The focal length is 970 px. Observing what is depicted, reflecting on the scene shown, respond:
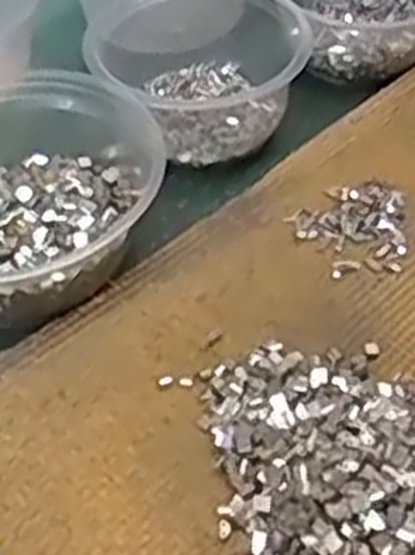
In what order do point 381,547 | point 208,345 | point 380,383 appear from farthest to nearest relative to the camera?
point 208,345, point 380,383, point 381,547

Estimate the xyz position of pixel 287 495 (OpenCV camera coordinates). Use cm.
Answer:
(2.8, 7.6, 35.7)

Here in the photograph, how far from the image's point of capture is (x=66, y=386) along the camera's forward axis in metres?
0.412

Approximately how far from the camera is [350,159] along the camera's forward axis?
490 millimetres

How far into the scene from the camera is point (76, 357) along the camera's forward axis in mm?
422

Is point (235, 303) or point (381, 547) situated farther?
point (235, 303)

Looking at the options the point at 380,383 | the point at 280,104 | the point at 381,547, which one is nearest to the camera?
the point at 381,547

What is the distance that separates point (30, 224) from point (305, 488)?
0.546 feet

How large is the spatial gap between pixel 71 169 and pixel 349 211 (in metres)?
0.137

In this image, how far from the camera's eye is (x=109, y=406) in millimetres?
406

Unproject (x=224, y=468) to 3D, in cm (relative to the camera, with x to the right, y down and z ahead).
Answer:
(0.6, 7.0, 37.8)

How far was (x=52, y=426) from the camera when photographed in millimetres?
400

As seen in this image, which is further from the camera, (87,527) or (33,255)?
(33,255)

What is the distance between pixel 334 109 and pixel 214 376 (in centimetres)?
21.2

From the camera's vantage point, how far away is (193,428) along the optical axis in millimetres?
395

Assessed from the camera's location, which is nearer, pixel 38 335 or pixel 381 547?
pixel 381 547

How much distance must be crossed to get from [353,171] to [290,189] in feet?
0.113

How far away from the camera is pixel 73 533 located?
368 mm

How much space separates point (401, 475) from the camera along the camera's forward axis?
355 millimetres

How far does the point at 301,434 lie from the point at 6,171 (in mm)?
208

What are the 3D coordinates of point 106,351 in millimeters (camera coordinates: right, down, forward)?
(-43, 31, 424)

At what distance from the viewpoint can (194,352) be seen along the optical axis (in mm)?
424

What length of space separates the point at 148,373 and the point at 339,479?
100 mm
